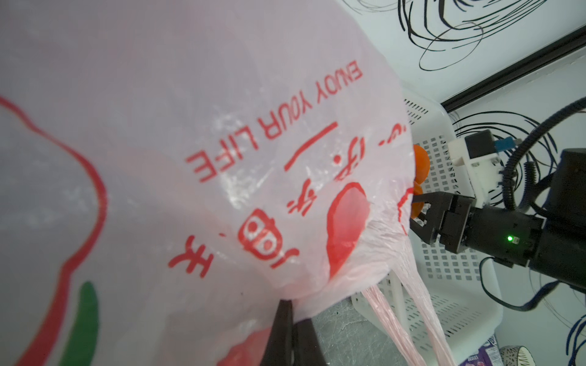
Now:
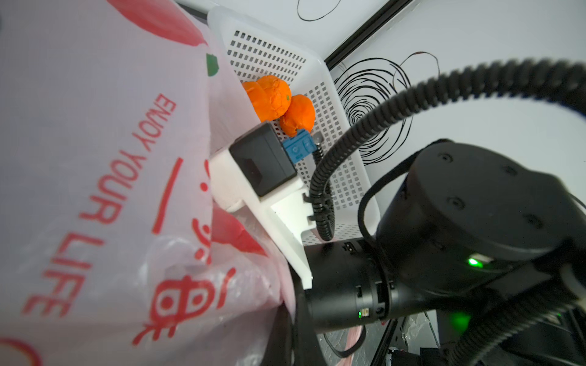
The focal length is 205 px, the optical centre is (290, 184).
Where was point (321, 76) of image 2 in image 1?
[442, 127]
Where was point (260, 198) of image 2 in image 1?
moved
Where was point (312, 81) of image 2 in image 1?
[429, 133]
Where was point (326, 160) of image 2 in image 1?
moved
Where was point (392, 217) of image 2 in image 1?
moved
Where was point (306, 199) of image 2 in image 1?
moved
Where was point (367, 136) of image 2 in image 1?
moved
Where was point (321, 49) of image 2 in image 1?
[435, 96]
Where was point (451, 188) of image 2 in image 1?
moved
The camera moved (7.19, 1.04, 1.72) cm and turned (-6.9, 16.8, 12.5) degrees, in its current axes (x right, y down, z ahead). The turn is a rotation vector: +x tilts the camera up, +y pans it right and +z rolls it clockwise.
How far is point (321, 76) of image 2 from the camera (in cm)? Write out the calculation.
In image 1: (442, 127)
Lens distortion: small, but non-square pixels can throw off triangulation
Estimated depth ≈ 42.6 cm
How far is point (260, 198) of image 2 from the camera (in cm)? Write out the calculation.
In image 1: it moved, so can't triangulate
Estimated depth ≈ 10.3 cm
